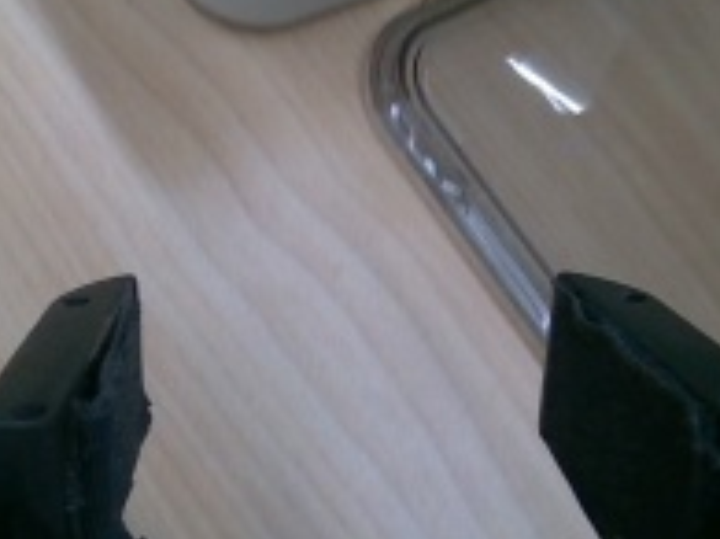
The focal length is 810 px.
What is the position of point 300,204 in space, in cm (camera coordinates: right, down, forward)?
(-1.6, -1.7, 20.9)

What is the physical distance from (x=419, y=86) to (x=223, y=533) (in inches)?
5.18

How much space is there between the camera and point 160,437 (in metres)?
0.177

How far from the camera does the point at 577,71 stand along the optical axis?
257mm

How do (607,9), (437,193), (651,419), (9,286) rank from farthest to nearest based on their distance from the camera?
(607,9), (437,193), (9,286), (651,419)

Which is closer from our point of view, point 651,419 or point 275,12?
point 651,419

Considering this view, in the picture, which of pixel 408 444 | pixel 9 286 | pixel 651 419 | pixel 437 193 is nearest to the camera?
pixel 651 419

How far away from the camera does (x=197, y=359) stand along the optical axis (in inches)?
7.32

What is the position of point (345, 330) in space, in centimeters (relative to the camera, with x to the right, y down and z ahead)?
(-0.4, 1.5, 20.1)

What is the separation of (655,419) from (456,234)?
145mm

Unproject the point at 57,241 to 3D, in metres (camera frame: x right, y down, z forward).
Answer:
(-0.072, -0.007, 0.184)

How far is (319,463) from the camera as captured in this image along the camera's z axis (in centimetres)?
18.7

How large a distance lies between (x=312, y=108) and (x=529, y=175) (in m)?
0.066

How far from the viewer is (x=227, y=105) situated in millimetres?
212

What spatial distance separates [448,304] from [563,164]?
6.1 centimetres

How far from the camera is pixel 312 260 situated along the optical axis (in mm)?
205

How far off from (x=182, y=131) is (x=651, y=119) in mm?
147

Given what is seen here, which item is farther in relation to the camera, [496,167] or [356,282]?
[496,167]

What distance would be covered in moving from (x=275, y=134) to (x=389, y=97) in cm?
3.5

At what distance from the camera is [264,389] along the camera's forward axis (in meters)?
0.189

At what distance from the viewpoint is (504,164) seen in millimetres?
235

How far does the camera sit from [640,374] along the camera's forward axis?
8.2 cm

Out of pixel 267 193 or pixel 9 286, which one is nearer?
pixel 9 286
